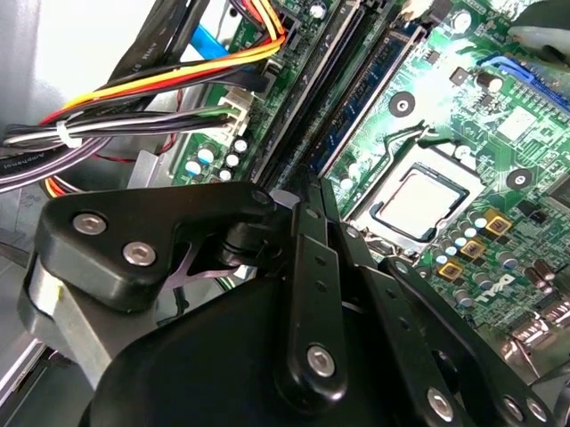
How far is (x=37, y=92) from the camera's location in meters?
0.186

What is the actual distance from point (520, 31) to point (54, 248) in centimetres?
15.2

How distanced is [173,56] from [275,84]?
58 millimetres

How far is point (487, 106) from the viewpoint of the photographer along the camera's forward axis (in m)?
0.160

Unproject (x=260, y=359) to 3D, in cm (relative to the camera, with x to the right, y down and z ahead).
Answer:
(-0.4, 2.9, 6.7)

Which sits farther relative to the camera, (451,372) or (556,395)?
(556,395)

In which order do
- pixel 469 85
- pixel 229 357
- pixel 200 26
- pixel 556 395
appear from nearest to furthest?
pixel 229 357, pixel 200 26, pixel 469 85, pixel 556 395

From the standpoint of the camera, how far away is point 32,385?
18.7 centimetres

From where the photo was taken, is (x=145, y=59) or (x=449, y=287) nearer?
(x=145, y=59)

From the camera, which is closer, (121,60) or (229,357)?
(229,357)

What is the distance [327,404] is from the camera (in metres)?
0.061

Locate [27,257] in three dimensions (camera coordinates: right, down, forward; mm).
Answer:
(-102, 19, 138)

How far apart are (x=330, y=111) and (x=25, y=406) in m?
0.225

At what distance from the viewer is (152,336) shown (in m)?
0.063

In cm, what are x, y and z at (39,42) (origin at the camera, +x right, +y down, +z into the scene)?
(-12.1, -8.4, 17.3)

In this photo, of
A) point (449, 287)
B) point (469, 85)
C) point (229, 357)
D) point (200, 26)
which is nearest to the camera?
point (229, 357)

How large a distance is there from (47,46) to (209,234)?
14.7 cm

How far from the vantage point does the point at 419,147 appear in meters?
0.168

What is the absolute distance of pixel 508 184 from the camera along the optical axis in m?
0.180

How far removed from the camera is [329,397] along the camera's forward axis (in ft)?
0.199

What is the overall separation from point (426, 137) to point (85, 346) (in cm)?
15.9

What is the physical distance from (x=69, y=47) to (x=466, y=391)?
8.52 inches

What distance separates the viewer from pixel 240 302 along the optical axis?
0.079m
